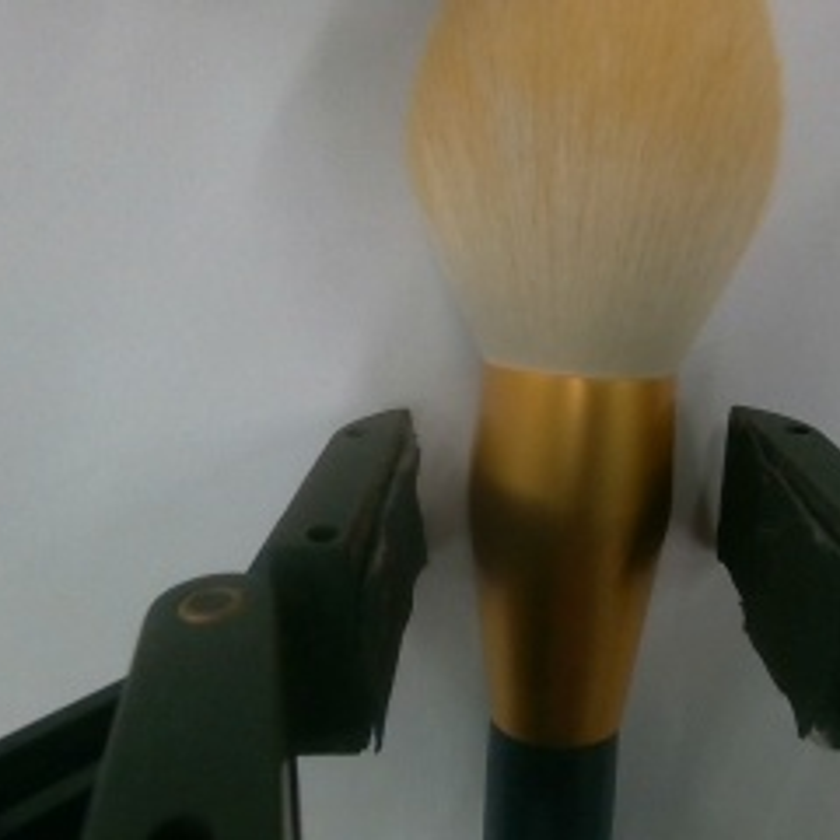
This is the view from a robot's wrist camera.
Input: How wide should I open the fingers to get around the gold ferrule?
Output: Approximately 18 mm.
